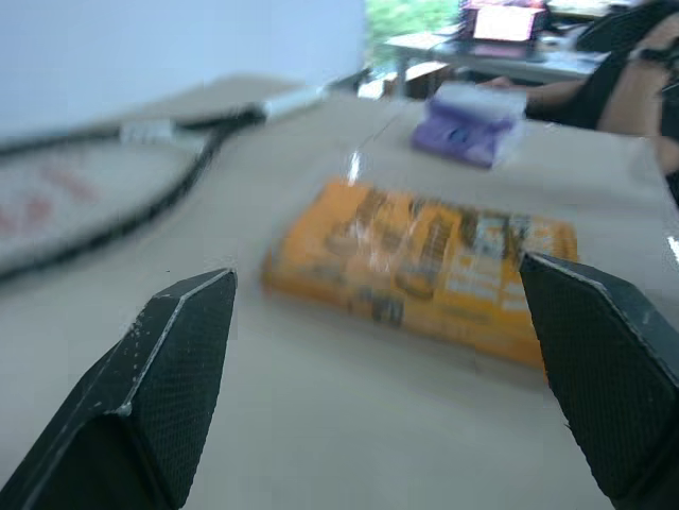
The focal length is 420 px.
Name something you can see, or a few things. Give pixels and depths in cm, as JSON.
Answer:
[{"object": "yellow book", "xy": [425, 265], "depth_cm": 30.3}]

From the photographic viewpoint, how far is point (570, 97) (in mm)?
952

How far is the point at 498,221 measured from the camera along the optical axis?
0.344 m

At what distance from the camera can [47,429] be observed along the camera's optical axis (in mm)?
55

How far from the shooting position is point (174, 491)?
65 mm

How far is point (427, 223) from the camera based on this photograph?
34.5 centimetres

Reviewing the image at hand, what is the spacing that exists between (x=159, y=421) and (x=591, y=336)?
7.3 centimetres

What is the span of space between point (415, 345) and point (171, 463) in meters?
0.217

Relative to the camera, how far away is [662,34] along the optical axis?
32.17 inches

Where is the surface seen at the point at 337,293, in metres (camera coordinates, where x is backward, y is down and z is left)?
(-0.293, 0.026, 0.002)

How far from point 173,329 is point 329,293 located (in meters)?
0.230

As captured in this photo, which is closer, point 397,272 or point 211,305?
point 211,305

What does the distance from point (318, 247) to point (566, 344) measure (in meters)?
0.250

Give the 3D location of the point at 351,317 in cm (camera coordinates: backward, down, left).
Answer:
(-29.3, 4.2, -0.8)

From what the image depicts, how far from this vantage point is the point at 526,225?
339 mm

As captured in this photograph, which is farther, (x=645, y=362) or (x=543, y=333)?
(x=543, y=333)

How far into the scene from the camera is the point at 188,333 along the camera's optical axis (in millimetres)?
72

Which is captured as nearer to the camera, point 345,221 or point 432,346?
point 432,346
